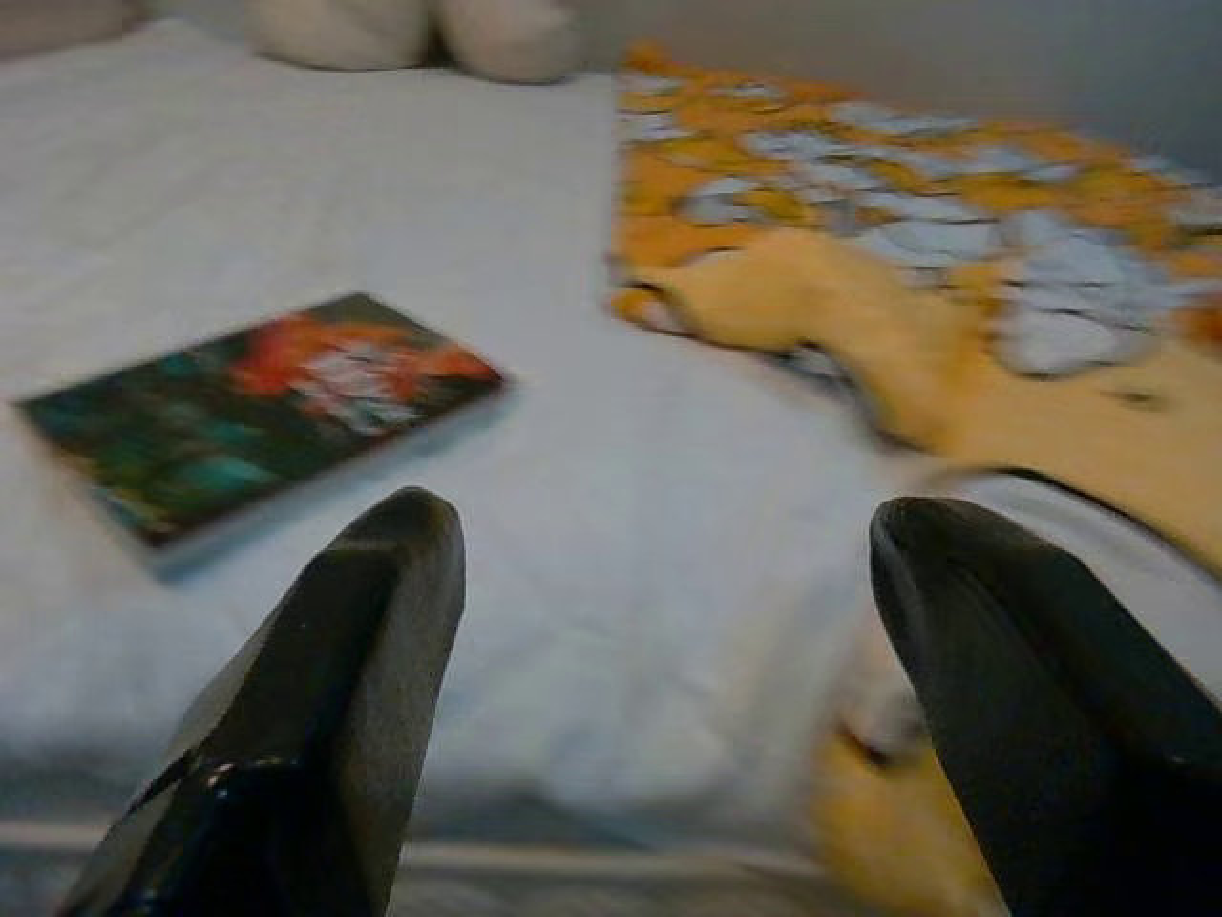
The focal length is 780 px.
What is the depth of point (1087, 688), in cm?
6.2
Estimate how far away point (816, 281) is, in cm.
46.4
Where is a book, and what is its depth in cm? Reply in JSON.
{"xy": [258, 411], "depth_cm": 38.5}
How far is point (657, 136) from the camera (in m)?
0.92
